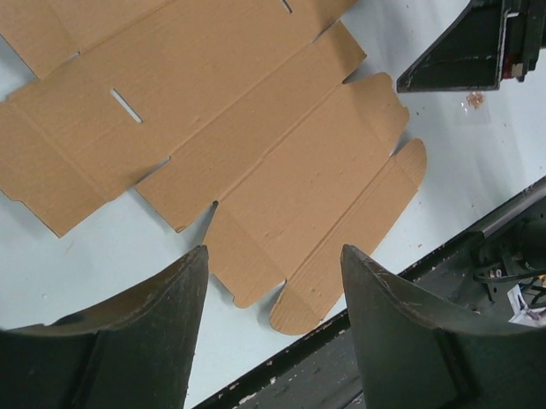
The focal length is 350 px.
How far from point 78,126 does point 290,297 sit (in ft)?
0.674

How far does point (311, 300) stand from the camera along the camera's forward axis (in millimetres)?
302

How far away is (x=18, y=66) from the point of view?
0.721 feet

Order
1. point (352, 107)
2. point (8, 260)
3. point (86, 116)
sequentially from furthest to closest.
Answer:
point (352, 107) → point (86, 116) → point (8, 260)

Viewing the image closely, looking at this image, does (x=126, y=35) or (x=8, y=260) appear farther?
(x=126, y=35)

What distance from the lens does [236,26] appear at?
28.9 cm

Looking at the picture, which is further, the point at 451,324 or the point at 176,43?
the point at 176,43

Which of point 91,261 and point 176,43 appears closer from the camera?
point 91,261

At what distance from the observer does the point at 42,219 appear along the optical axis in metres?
0.218

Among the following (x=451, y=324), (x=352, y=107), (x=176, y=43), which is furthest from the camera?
(x=352, y=107)

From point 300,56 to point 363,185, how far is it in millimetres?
136

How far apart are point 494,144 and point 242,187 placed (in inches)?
14.27

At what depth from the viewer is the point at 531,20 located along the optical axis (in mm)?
242

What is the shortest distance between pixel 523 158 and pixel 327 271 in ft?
1.193

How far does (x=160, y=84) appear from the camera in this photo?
0.257 m

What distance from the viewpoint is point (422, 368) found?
67 millimetres

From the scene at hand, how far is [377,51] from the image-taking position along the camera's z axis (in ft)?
1.187

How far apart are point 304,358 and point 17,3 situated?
1.088 ft

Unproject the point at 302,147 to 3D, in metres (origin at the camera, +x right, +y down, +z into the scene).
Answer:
(0.026, -0.051, 0.309)

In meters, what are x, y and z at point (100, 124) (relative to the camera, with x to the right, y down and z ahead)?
(-0.118, -0.055, 0.237)

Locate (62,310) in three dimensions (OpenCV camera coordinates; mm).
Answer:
(-135, 68, 220)

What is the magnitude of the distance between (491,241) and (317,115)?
272mm

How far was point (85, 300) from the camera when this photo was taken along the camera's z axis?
226 mm
